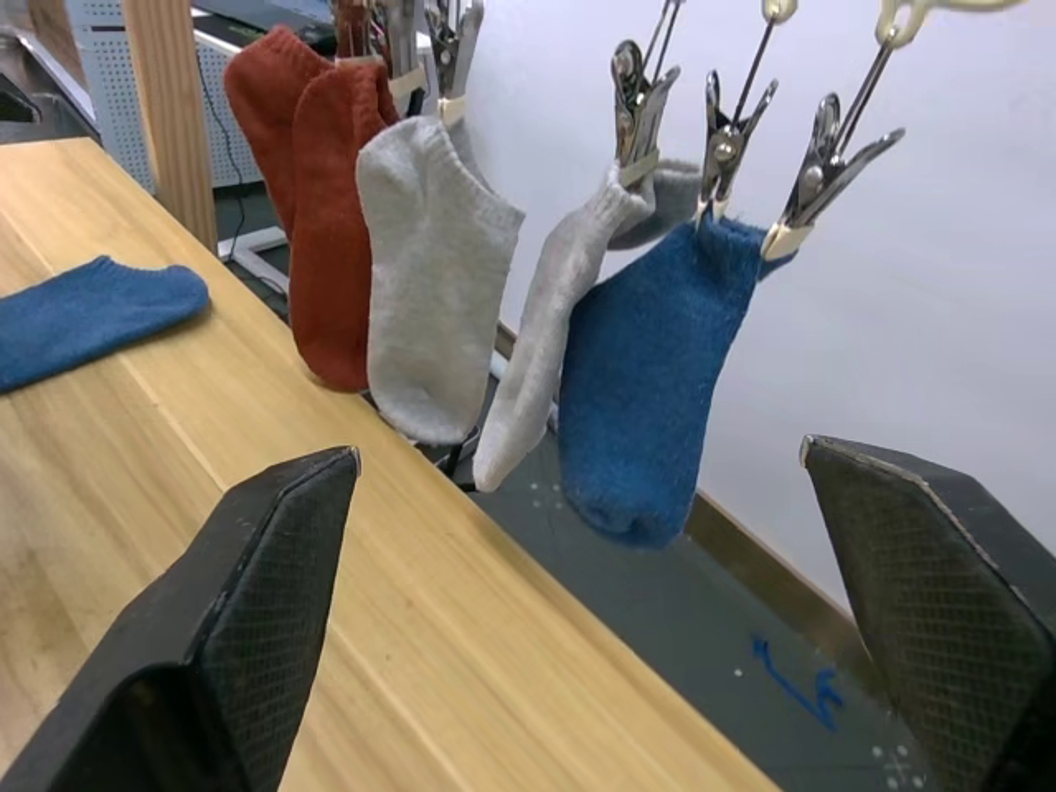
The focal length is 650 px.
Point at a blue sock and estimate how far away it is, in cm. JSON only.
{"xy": [654, 330], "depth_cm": 28.5}
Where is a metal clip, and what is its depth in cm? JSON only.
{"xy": [639, 98], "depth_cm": 25.3}
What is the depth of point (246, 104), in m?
0.352
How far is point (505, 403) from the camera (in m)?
0.323
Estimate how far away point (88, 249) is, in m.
0.490
